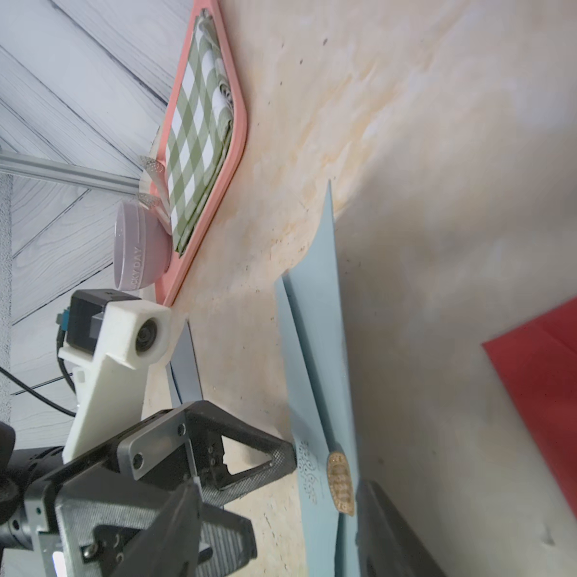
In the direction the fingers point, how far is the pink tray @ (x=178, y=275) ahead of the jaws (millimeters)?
285 mm.
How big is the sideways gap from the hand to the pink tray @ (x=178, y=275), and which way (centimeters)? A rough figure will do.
12 cm left.
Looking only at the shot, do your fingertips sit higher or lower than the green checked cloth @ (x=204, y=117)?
Lower.
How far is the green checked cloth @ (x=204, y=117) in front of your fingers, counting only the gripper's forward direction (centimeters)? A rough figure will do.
28 cm.
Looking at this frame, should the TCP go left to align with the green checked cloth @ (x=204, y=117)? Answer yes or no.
Yes.
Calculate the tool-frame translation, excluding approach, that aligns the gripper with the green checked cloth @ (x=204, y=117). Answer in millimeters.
73 mm left and 100 mm up.
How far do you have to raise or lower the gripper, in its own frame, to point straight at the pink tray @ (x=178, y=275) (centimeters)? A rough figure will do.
5 cm down.
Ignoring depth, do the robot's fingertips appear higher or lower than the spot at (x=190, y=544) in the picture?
Higher.
